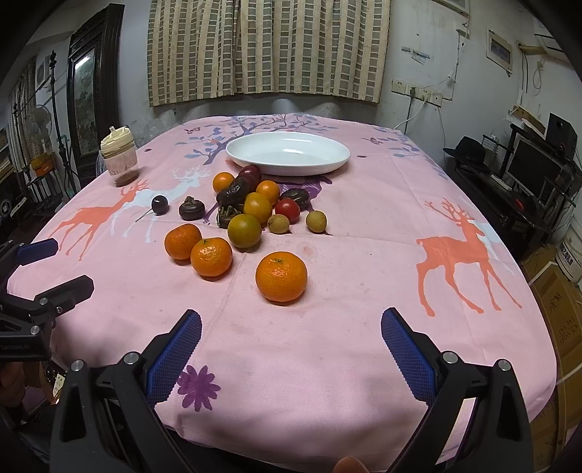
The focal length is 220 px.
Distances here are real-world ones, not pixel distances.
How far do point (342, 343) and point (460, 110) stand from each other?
1566 millimetres

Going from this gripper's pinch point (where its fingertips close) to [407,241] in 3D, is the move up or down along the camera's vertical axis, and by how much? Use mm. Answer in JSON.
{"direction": "up", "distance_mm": 45}

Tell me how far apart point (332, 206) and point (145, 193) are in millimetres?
334

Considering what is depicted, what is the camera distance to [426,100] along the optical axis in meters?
0.94

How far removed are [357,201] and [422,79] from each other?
1244 millimetres

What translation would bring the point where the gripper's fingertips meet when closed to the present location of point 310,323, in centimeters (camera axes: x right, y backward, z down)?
(1.4, -4.9, 2.6)

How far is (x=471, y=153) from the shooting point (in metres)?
0.86

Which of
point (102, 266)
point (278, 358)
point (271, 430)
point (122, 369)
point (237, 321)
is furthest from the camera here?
point (102, 266)

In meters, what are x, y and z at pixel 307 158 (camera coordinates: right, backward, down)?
(0.032, -0.450, -0.190)

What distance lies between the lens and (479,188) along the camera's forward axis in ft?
2.66

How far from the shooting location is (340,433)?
10.8 cm

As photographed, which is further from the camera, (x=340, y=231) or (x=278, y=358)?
(x=340, y=231)

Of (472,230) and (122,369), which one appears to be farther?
(472,230)

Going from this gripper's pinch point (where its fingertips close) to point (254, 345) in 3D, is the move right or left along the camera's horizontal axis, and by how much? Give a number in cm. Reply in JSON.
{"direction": "left", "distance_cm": 3.0}

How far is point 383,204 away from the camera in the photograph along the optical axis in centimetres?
32.9

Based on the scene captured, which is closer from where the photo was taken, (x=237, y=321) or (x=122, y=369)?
(x=122, y=369)

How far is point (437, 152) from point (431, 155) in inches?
2.11

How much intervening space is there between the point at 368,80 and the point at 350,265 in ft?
3.71

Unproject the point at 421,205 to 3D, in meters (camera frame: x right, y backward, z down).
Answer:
(0.219, -0.330, -0.073)

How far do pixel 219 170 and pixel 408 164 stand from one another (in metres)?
0.43

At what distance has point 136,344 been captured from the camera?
146 mm

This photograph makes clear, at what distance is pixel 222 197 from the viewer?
0.26 metres

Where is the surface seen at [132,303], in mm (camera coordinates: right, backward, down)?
(-160, -179, 55)

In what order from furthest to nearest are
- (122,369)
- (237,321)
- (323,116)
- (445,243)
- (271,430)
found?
(323,116) > (445,243) > (237,321) > (271,430) > (122,369)

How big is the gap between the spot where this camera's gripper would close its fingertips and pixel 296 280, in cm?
5.5

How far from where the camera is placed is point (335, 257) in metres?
0.24

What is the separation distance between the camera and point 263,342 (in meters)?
0.16
